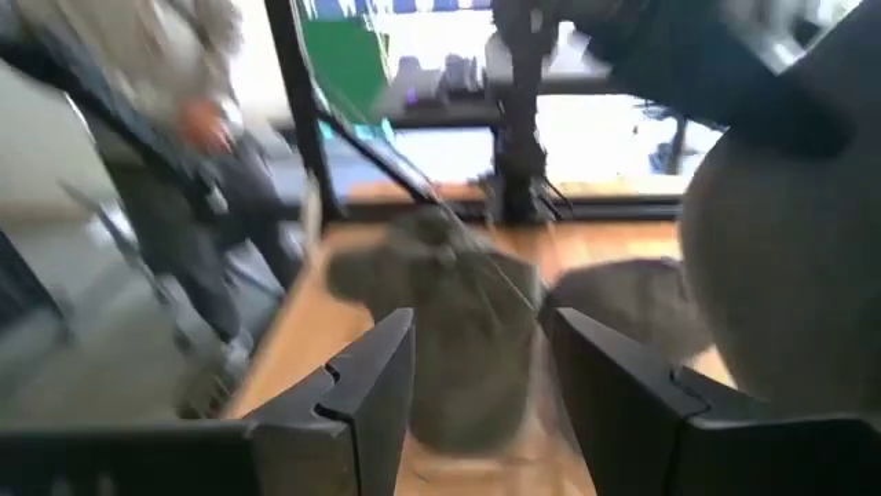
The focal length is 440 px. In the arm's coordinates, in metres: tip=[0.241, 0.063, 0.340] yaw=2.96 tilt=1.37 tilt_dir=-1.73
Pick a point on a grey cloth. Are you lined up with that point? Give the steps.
Grey cloth: pixel (435, 270)
Where the gripper would land if lowered vertically: below the picture
Gap right in the picture ≈ -0.038 m
Gap up in the picture ≈ 0.250 m
Picture right, in the arm's axes = (cos(yaw), sin(yaw)) = (cos(2.96), sin(2.96)) = (-0.984, 0.181)
Picture up, in the arm's axes = (-sin(yaw), cos(yaw)) = (-0.181, -0.984)
Move = gap right × picture right + gap up × picture up = -0.038 × (-0.984, 0.181) + 0.250 × (-0.181, -0.984) = (-0.008, -0.253) m
New position = tip + move = (0.241, 0.063) + (-0.008, -0.253) = (0.233, -0.190) m
Distance to move = √((-0.008)² + (-0.253)²) = 0.253 m
Lined up (within 0.02 m)? 0.253 ≥ 0.02, so no
